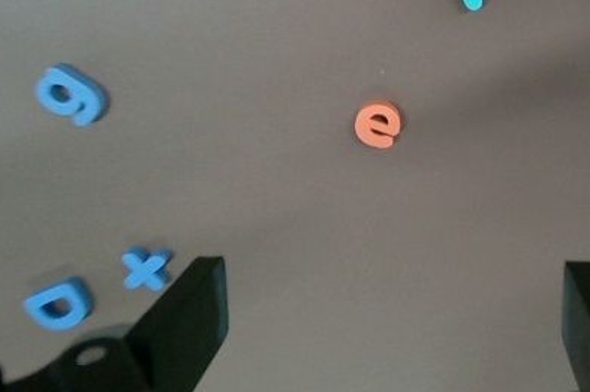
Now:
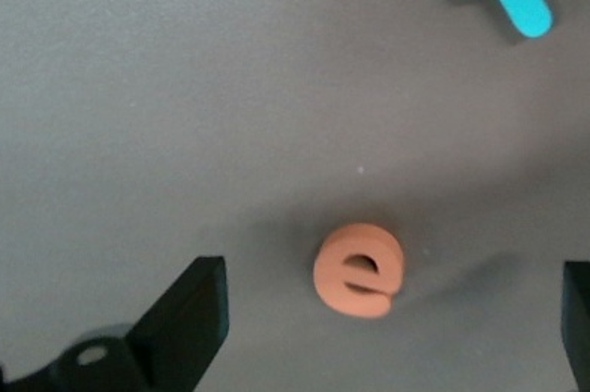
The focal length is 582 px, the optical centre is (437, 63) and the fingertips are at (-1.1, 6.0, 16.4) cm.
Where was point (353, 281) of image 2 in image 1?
[375, 128]
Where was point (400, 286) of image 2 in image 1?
[399, 132]
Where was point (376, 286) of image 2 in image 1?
[386, 131]
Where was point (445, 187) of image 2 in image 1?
[425, 83]
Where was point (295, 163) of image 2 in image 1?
[349, 66]
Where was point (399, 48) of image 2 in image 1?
[406, 12]
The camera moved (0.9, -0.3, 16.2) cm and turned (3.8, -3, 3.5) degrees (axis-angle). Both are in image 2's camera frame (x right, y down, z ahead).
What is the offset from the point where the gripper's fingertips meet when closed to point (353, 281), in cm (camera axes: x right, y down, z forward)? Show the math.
Match in image 1: (375, 128)
Lens distortion: small
Without the rotation = (375, 128) rotated by (-3.8, 3, -3.5) degrees = (410, 170)
Disparity in y = 170 − 281 = -111 px
Pixels from centre = 170 − 63 = 107 px
Depth = (focal length × move down − pixels from centre × move ahead) / disparity = (582 × (-0.3) − 107 × 16.2) / (-111) = (-174.6 − 1733.4) / (-111) = -1908 / (-111) = 17.2 cm
Right of the camera = (x − centre x) × depth / focal length = (353 − 437) × 17.2 / 582 = -2.5 cm
Down from the camera = (y − centre y) × depth / focal length = (281 − 63) × 17.2 / 582 = 6.4 cm
From the fingertips = (right, down, depth) − fingertips = (-2.5, 6.4, 17.2) − (-1.1, 6.0, 16.4) = (-1.4, 0.4, 0.8) cm
If I closed now, would that point be between the fingertips? maybe
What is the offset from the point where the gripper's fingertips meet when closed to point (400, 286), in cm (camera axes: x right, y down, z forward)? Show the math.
Match in image 1: (399, 132)
Lens distortion: small
Without the rotation = (399, 132) rotated by (-3.8, 3, -3.5) degrees = (435, 173)
Disparity in y = 173 − 286 = -113 px
Pixels from centre = 173 − 63 = 110 px
Depth = (focal length × move down − pixels from centre × move ahead) / disparity = (582 × (-0.3) − 110 × 16.2) / (-113) = (-174.6 − 1782) / (-113) = -1956.6 / (-113) = 17.3 cm
Right of the camera = (x − centre x) × depth / focal length = (400 − 437) × 17.3 / 582 = -1.1 cm
Down from the camera = (y − centre y) × depth / focal length = (286 − 63) × 17.3 / 582 = 6.6 cm
From the fingertips = (right, down, depth) − fingertips = (-1.1, 6.6, 17.3) − (-1.1, 6.0, 16.4) = (0.0, 0.6, 0.9) cm
If I closed now, would that point be between the fingertips? maybe
